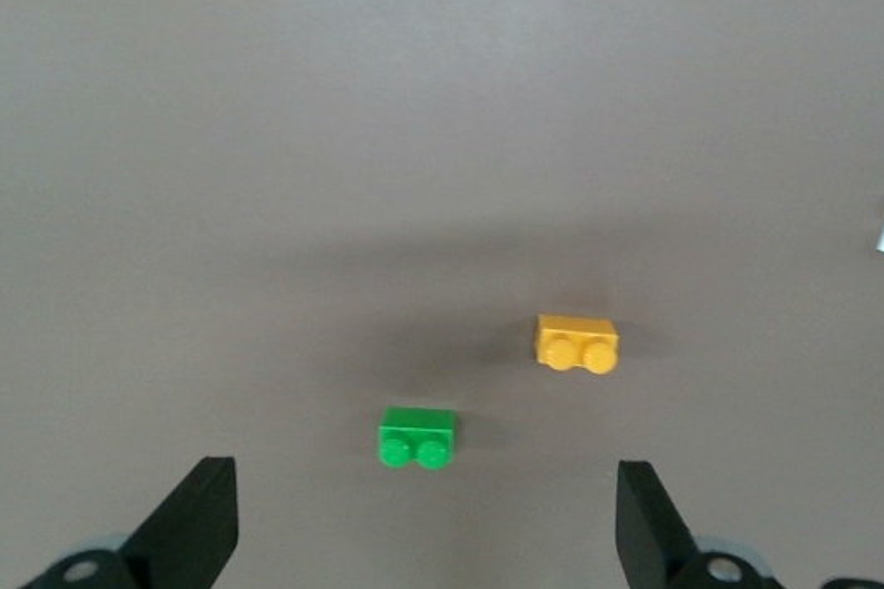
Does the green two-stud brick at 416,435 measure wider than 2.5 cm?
Yes
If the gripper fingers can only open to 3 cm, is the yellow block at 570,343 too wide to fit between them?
Yes
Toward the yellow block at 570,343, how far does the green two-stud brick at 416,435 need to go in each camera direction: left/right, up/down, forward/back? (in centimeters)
12.7 cm to the right, 8.4 cm up and 3.1 cm back
